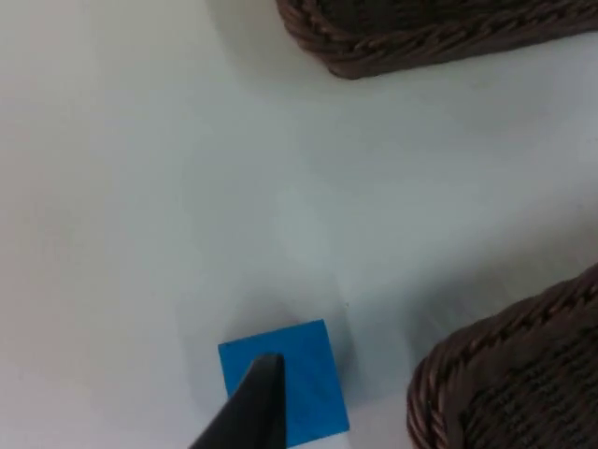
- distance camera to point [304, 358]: 25 centimetres.
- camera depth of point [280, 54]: 34 centimetres.
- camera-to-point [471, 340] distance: 26 centimetres.
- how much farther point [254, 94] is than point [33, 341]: 5 centimetres.
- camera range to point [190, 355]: 30 centimetres.
